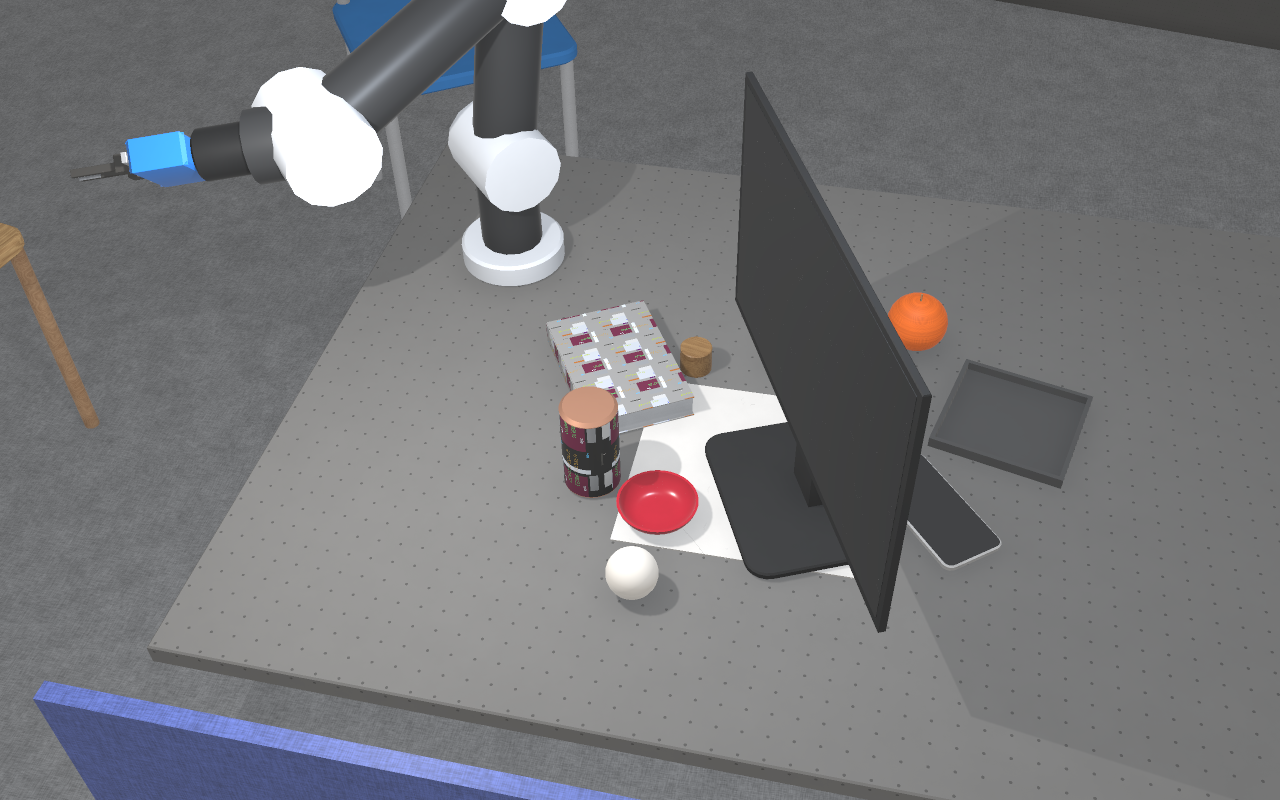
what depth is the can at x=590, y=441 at 1.42 m.
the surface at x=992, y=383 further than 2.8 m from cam No.
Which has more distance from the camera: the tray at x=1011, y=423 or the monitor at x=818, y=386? The tray.
